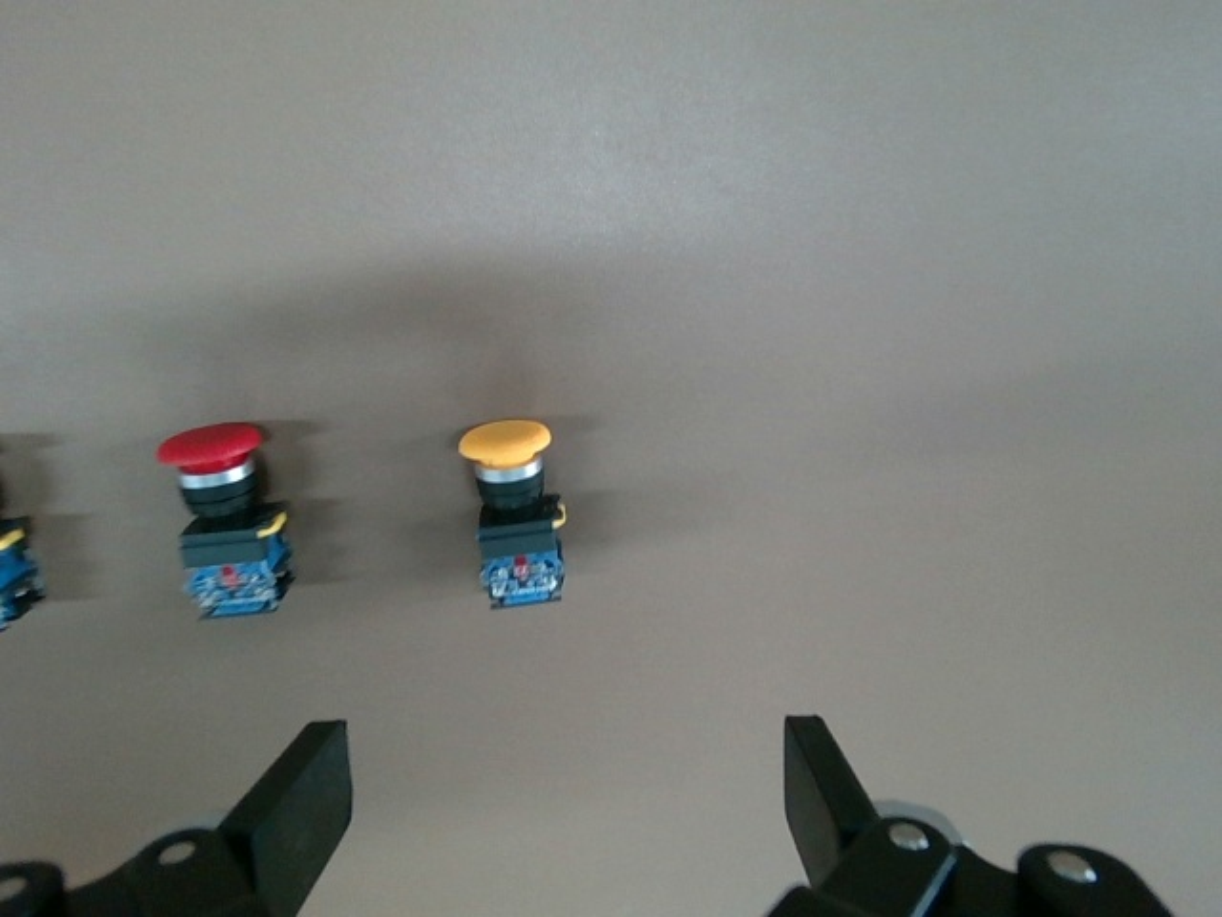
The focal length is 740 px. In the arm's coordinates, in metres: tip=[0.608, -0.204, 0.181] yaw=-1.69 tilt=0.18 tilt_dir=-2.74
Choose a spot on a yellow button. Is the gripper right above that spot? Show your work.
Yellow button: pixel (512, 507)
Going straight down, the gripper lands at: (549, 481)
Gap right in the picture ≈ -0.017 m
Gap up in the picture ≈ -0.003 m
Picture right, in the arm's axes = (cos(yaw), sin(yaw)) = (cos(-1.69), sin(-1.69)) = (-0.119, -0.993)
Picture up, in the arm's axes = (-sin(yaw), cos(yaw)) = (0.993, -0.119)
Move = gap right × picture right + gap up × picture up = -0.017 × (-0.119, -0.993) + (-0.003) × (0.993, -0.119) = (-0.001, 0.017) m
New position = tip + move = (0.608, -0.204) + (-0.001, 0.017) = (0.607, -0.187) m
Distance to move = √((-0.001)² + 0.017²) = 0.017 m
Lined up (within 0.02 m)? 0.017 < 0.02, so yes
